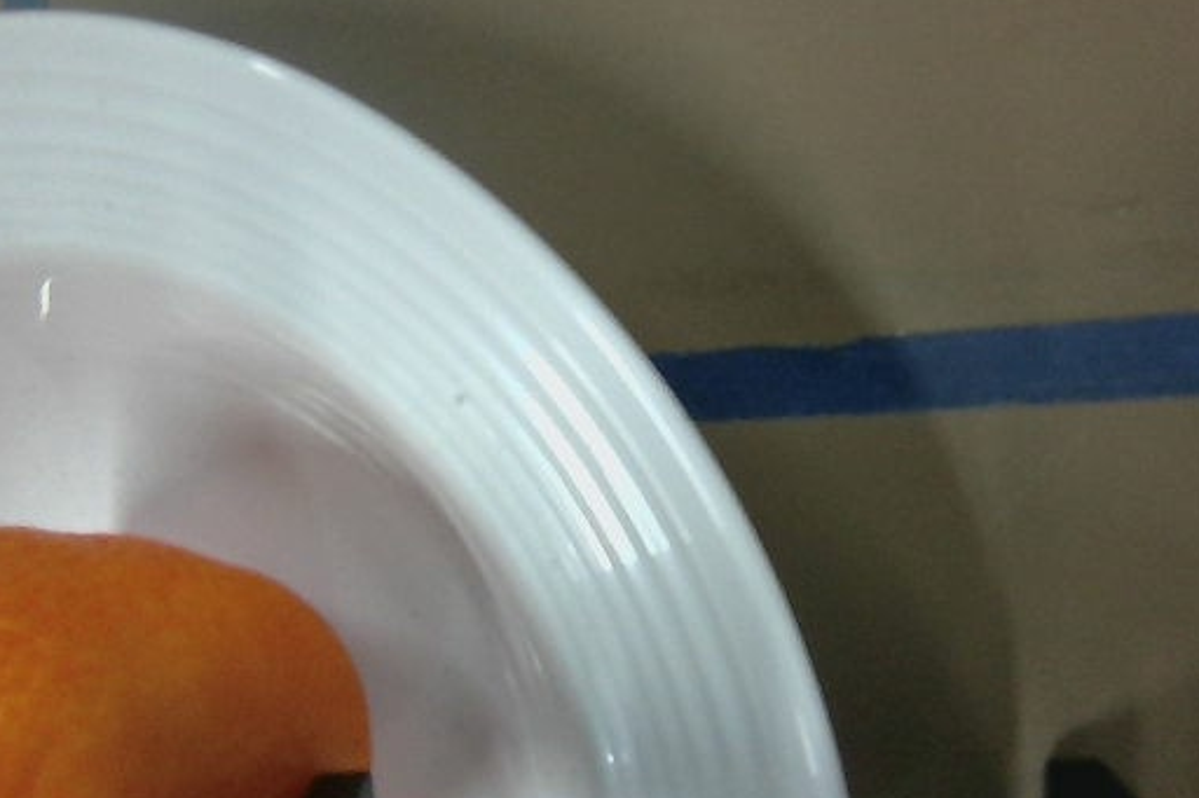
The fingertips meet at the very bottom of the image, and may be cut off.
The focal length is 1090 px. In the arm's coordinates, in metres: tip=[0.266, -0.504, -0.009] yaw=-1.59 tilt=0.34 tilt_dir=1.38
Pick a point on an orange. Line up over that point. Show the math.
Orange: pixel (106, 714)
Spot straight below the gripper: (698, 789)
Gap right in the image ≈ -0.051 m
Gap up in the image ≈ 0.027 m
Image right, in the arm's axes = (cos(yaw), sin(yaw)) = (cos(-1.59), sin(-1.59)) = (-0.019, -1.000)
Image up, in the arm's axes = (-sin(yaw), cos(yaw)) = (1.000, -0.019)
Move = gap right × image right + gap up × image up = -0.051 × (-0.019, -1.000) + 0.027 × (1.000, -0.019) = (0.028, 0.050) m
Goal = tip + move = (0.266, -0.504) + (0.028, 0.050) = (0.294, -0.454) m
Length of the move = √(0.028² + 0.050²) = 0.057 m
Lined up before the move (within 0.02 m)? 0.057 ≥ 0.02, so no
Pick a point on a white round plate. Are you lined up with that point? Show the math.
White round plate: pixel (183, 303)
Spot straight below the gripper: (698, 789)
Gap right in the image ≈ -0.061 m
Gap up in the image ≈ 0.073 m
Image right, in the arm's axes = (cos(yaw), sin(yaw)) = (cos(-1.59), sin(-1.59)) = (-0.019, -1.000)
Image up, in the arm's axes = (-sin(yaw), cos(yaw)) = (1.000, -0.019)
Move = gap right × image right + gap up × image up = -0.061 × (-0.019, -1.000) + 0.073 × (1.000, -0.019) = (0.074, 0.060) m
Goal = tip + move = (0.266, -0.504) + (0.074, 0.060) = (0.340, -0.444) m
Length of the move = √(0.074² + 0.060²) = 0.095 m
Lined up (within 0.02 m)? 0.095 ≥ 0.02, so no
